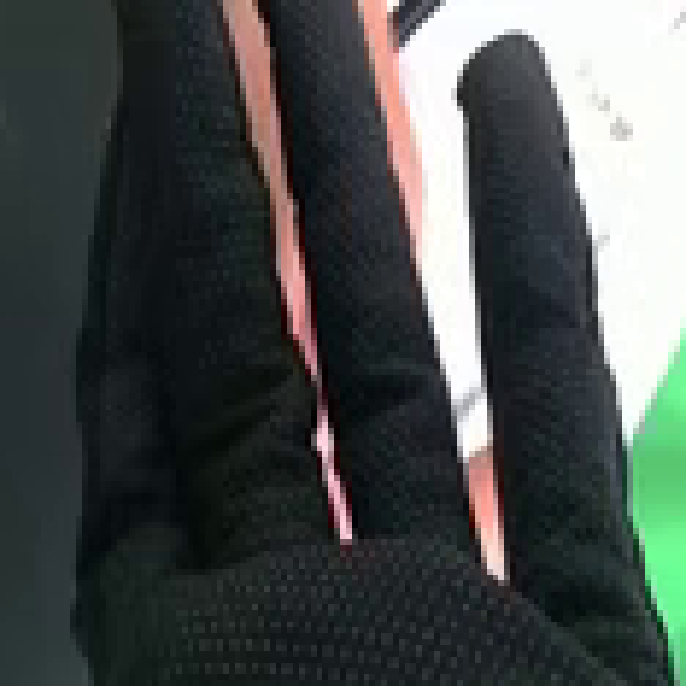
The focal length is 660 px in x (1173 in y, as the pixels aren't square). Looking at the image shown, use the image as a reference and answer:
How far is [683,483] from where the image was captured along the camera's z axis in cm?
120.4

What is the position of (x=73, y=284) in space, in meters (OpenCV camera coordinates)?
(-0.105, -0.013, 0.263)

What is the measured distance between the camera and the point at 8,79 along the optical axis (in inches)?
10.15

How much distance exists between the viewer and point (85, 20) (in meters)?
0.31

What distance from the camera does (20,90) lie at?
10.37 inches

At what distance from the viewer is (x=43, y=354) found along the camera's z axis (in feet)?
0.80

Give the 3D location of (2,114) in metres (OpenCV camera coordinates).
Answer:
(-0.129, -0.049, 0.252)

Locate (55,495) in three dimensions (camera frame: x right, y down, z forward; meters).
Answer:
(-0.098, 0.029, 0.233)

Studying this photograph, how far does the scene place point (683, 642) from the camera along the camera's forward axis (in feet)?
4.11

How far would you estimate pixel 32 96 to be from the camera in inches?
10.54

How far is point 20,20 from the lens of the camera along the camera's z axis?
0.27 meters

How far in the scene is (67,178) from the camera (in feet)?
0.90
